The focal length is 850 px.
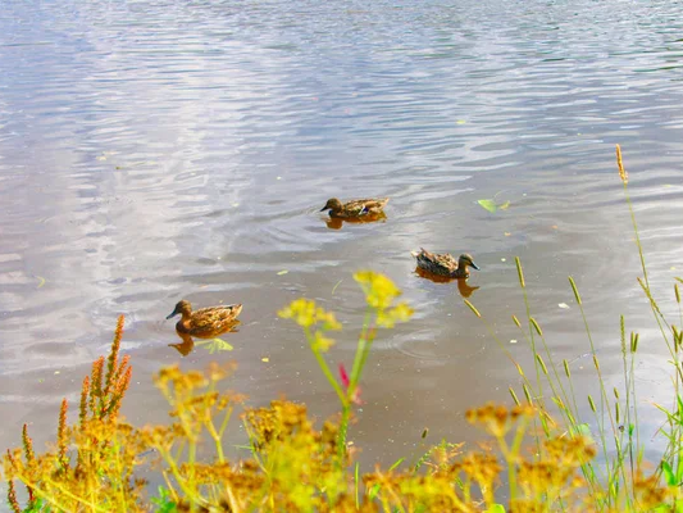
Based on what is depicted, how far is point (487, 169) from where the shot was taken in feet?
35.5

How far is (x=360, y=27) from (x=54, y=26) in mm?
10913

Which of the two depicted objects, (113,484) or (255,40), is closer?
(113,484)

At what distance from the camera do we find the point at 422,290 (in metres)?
7.62

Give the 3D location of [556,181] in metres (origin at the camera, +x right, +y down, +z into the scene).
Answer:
(2.58, -0.90, 10.16)

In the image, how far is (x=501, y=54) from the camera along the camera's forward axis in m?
19.9

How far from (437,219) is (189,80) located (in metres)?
10.3

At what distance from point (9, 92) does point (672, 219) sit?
45.2ft

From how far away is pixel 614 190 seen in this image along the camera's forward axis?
971 centimetres

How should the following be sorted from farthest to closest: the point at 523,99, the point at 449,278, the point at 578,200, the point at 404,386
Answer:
the point at 523,99, the point at 578,200, the point at 449,278, the point at 404,386

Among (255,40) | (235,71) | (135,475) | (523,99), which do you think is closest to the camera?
(135,475)

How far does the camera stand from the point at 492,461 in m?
1.88

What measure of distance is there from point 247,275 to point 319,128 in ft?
19.6

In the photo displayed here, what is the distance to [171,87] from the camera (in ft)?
57.0

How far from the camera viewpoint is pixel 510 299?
7.20 m

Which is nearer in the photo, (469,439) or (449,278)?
(469,439)

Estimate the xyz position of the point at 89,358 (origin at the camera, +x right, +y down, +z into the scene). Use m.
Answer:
(-1.93, 0.78, 6.53)

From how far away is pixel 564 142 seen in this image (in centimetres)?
1190

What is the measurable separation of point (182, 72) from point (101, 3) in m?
20.5

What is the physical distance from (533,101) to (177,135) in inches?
239

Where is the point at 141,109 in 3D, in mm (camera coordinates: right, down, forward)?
(-3634, -2667, 15486)

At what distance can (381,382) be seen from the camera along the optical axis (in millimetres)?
5928

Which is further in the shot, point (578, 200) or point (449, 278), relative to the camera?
point (578, 200)
